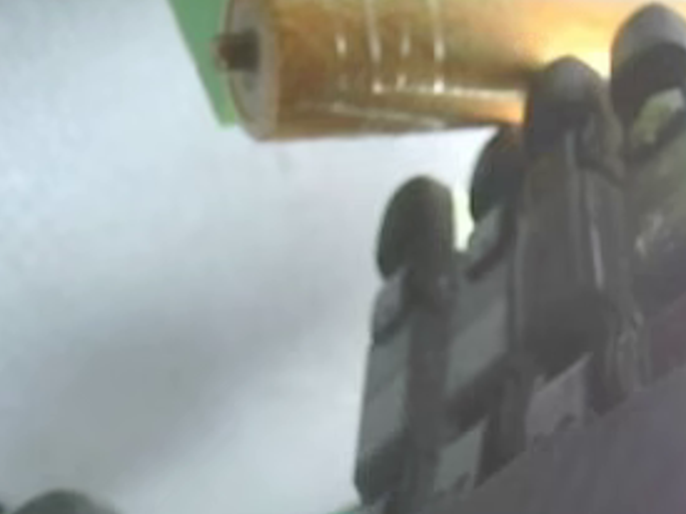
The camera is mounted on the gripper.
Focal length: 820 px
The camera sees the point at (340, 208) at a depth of 0.332 metres.
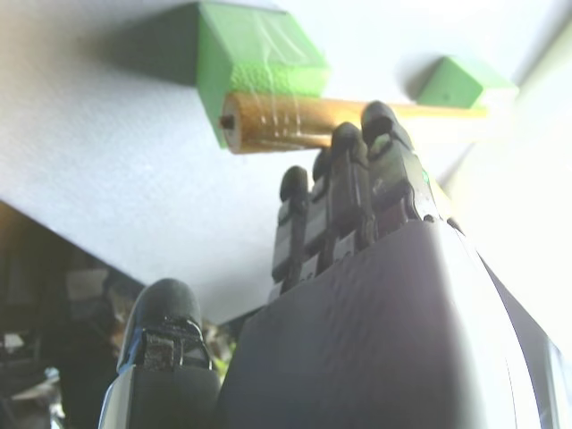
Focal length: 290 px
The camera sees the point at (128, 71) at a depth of 0.175 metres.
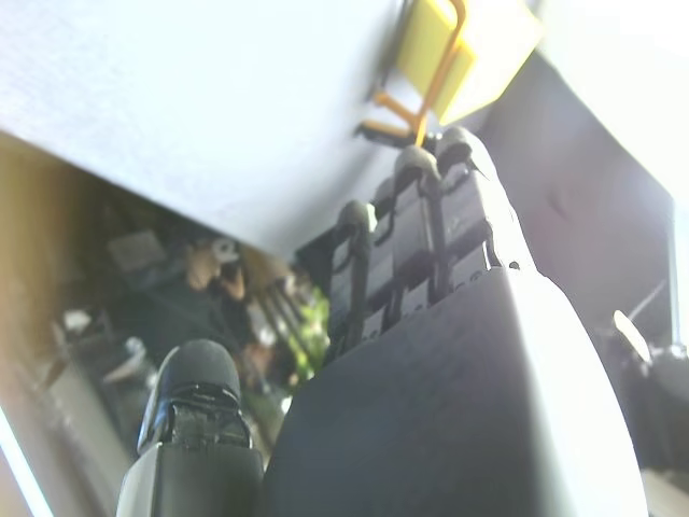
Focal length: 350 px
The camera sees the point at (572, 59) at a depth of 0.483 metres.
